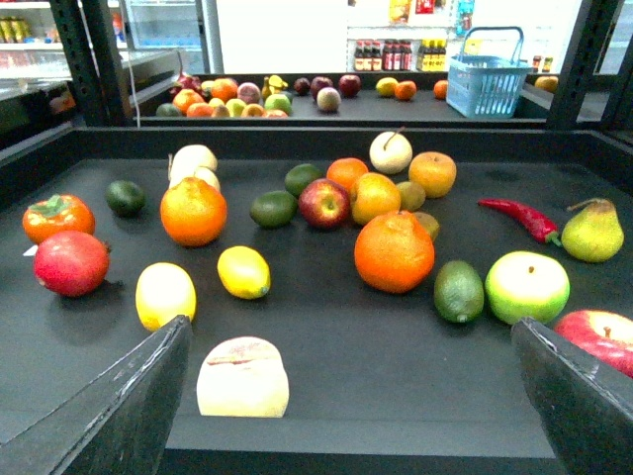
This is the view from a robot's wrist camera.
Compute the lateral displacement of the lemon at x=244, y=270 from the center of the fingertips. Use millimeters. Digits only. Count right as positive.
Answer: -97
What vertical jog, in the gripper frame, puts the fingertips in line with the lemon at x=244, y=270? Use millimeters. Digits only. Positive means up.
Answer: -206
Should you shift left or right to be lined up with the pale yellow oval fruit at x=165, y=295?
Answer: left
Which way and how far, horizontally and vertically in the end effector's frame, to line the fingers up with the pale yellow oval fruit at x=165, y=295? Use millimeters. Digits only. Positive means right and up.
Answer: [-177, -202]
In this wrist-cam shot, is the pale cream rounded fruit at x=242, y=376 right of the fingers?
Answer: no
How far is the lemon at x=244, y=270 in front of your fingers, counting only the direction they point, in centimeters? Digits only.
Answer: 33.1
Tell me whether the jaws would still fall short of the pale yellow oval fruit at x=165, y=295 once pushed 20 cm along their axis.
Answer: yes
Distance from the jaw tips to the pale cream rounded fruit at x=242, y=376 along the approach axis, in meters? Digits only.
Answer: 0.156
